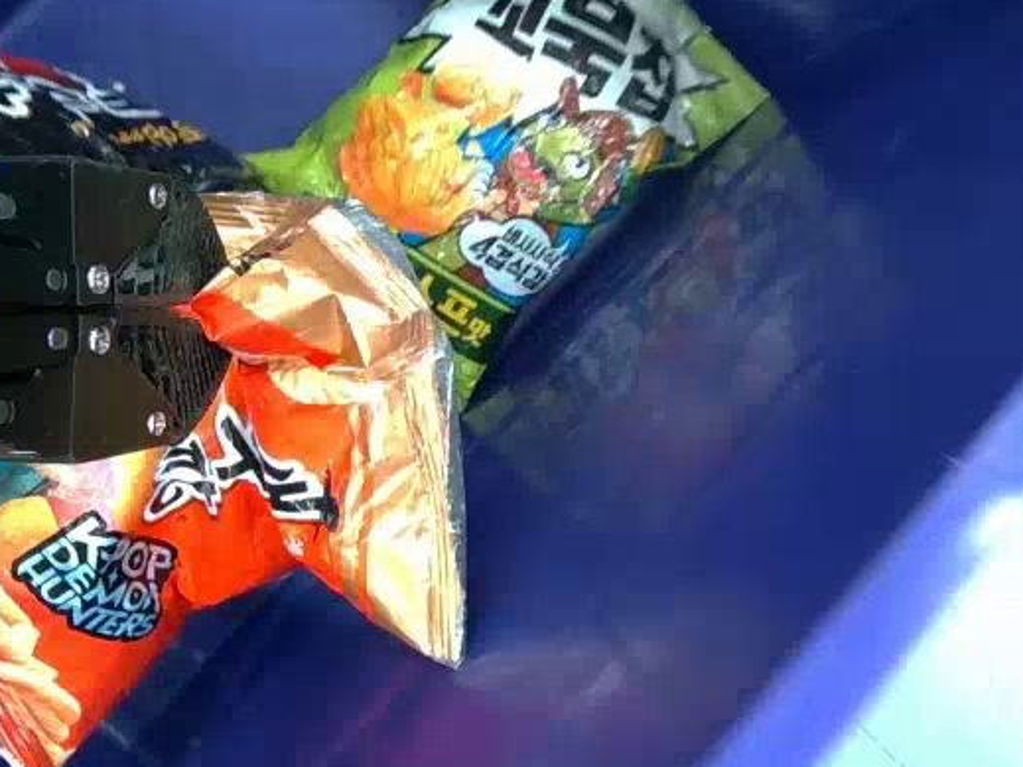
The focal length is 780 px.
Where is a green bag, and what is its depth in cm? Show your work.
Location: (543, 133)
Endpoints: (410, 30), (599, 226)
Size in the image = sqrt((599 - 410)^2 + (226 - 30)^2) = 272 px
Physical size: about 12.8 cm
Depth = focal length * physical size / size in the image = 780 * 12.8 / 272 = 36.7 cm
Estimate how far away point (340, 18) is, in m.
0.40
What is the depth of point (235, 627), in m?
0.37
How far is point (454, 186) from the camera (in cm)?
35.2
